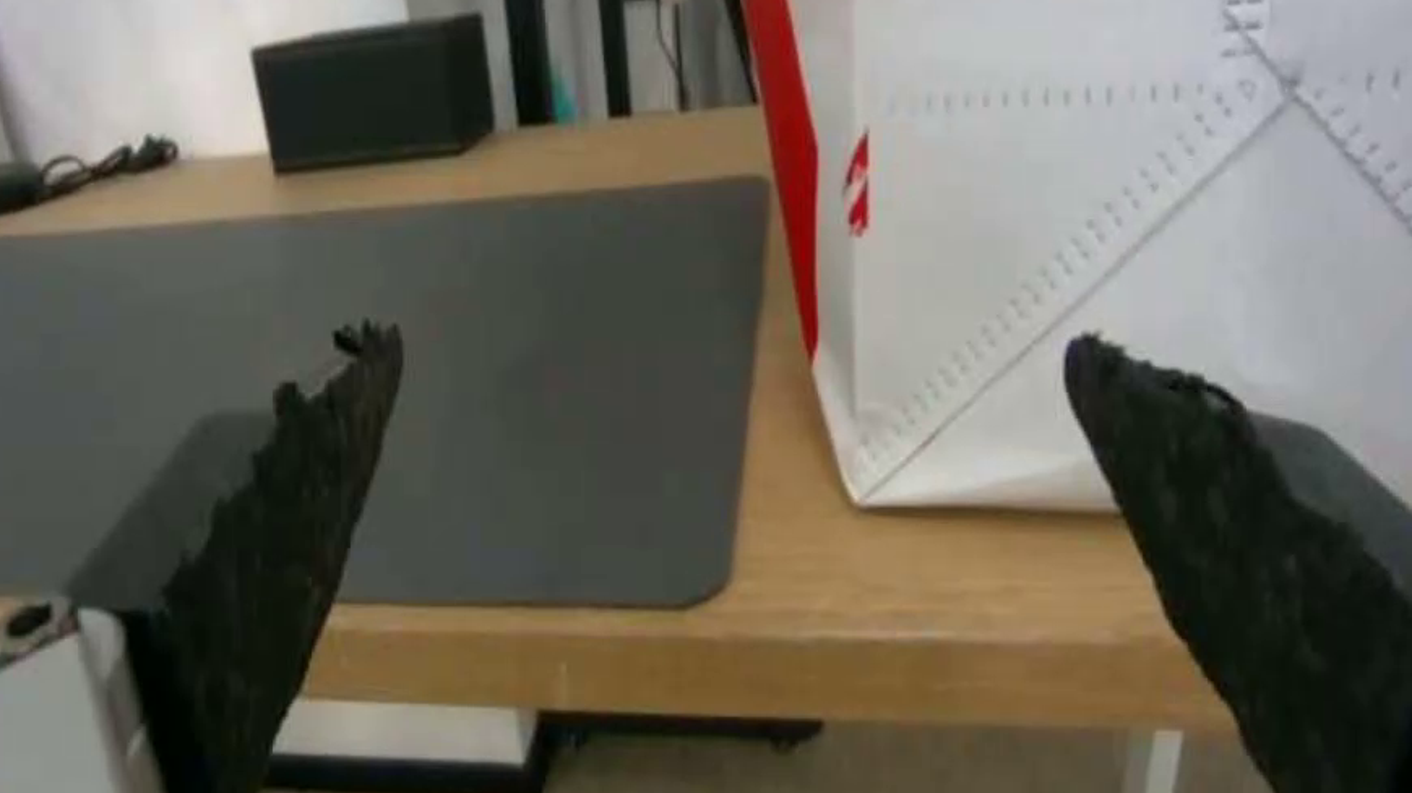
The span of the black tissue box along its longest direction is 22.7 centimeters.
